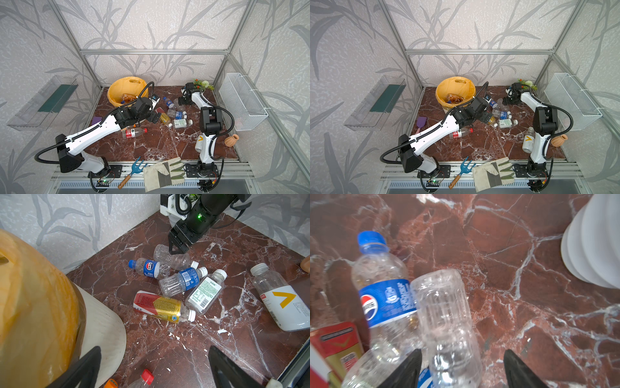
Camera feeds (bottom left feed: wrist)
How much more forward travel do the fingers need to be level with the red-and-yellow bottle @ x=157, y=306? Report lengths in inches.
7.8 inches
How much more forward travel do the fingers need to be level with the green-and-white-labelled bottle @ x=204, y=293? Report lengths in inches.
9.2 inches
How much more forward travel do the fingers need to be level with the blue-labelled bottle @ x=182, y=281? Report lengths in inches.
10.0 inches
How much more forward travel do the fingers need to be level with the Pepsi bottle @ x=149, y=269? Report lengths in inches.
12.1 inches
